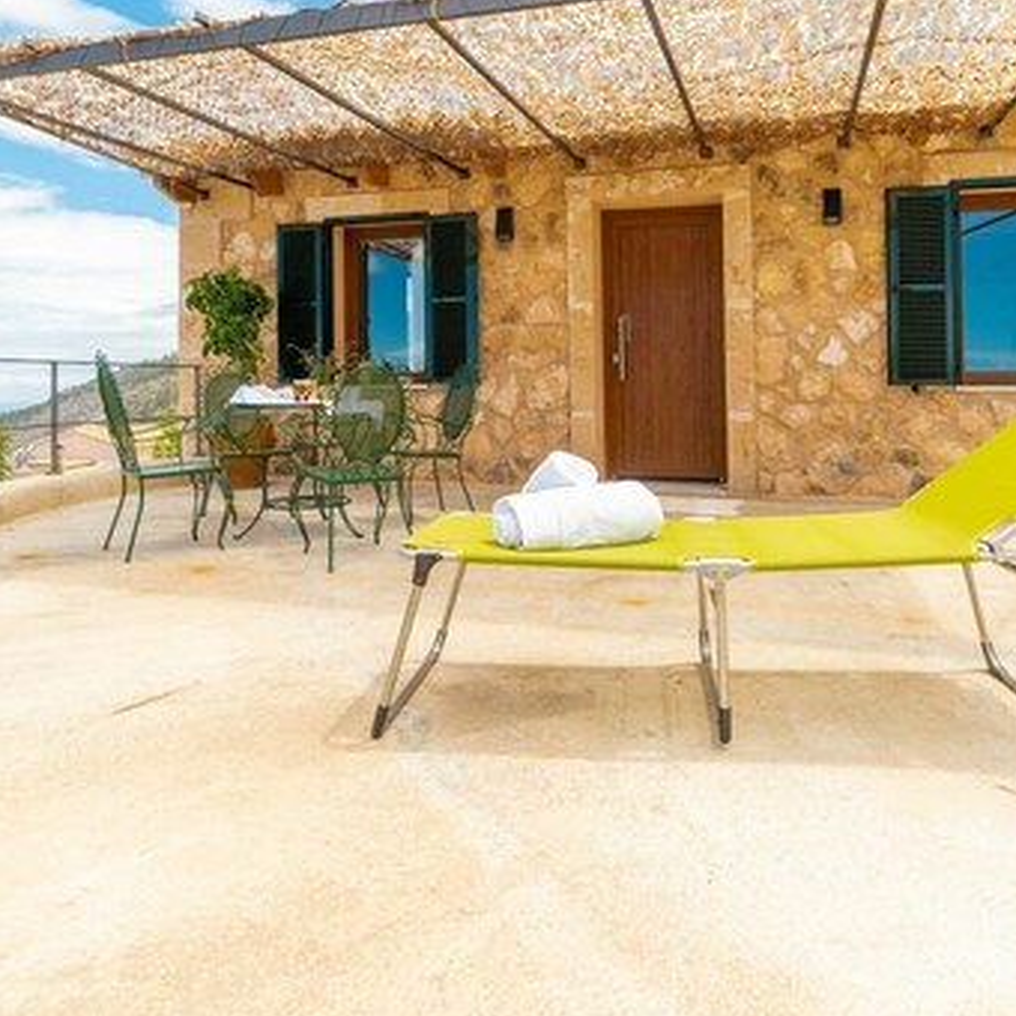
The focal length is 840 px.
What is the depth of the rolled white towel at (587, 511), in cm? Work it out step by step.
Opposite edges: (490, 525), (663, 508)
Real span ≈ 39.8 cm
Span in pixels = sqrt((663 - 490)^2 + (525 - 508)^2) = 174 px
Depth = focal length * real span / span in pixels = 840 * 39.8 / 174 = 192.1 cm
